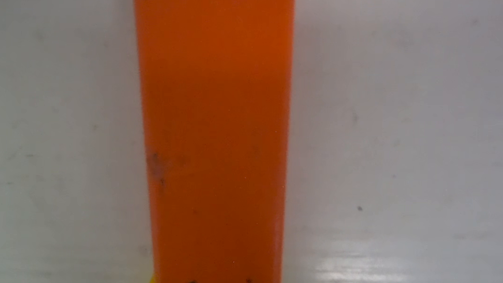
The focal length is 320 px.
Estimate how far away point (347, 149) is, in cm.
7.5
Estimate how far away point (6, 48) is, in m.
0.07
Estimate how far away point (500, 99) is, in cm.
6.9
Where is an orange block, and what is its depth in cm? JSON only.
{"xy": [212, 20], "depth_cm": 5.8}
